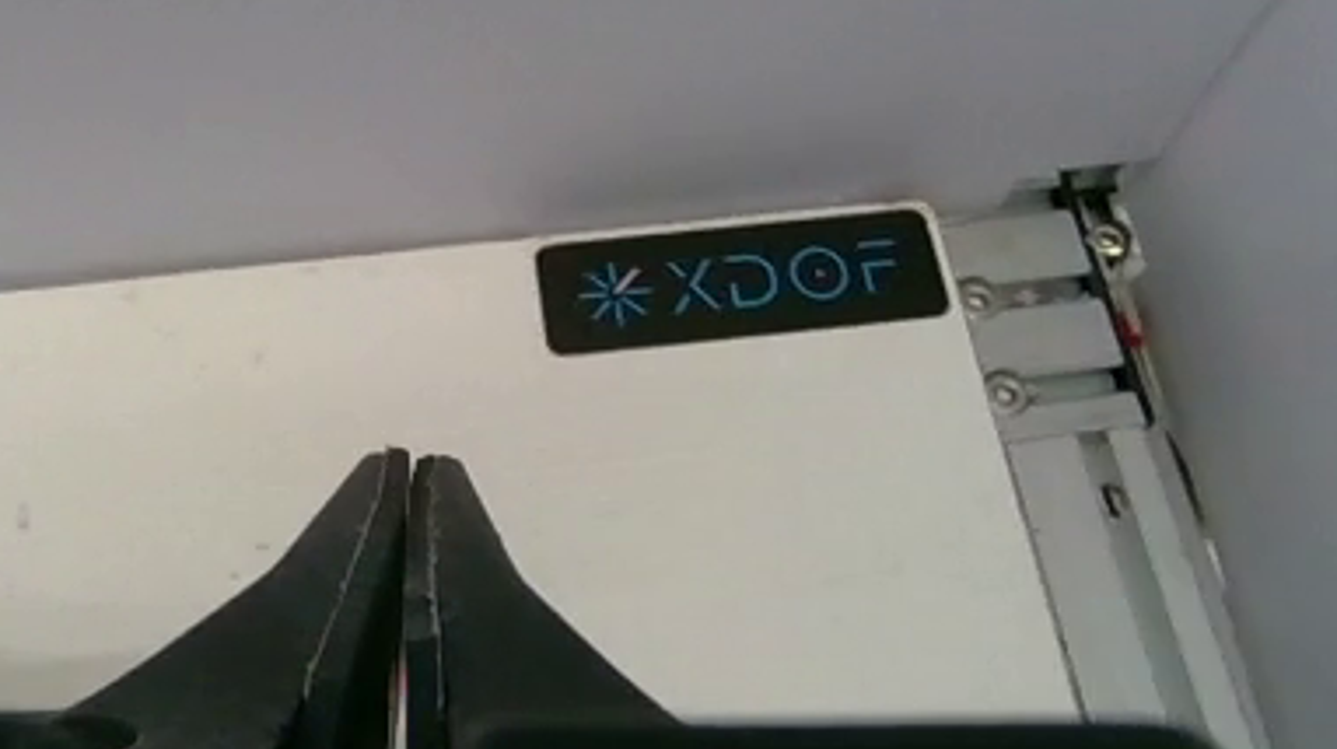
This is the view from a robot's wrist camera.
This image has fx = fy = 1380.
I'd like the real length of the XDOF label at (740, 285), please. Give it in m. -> 0.111
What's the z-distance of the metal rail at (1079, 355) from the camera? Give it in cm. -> 38.0
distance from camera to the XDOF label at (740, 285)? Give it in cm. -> 37.6
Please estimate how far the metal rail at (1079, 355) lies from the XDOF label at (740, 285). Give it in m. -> 0.098
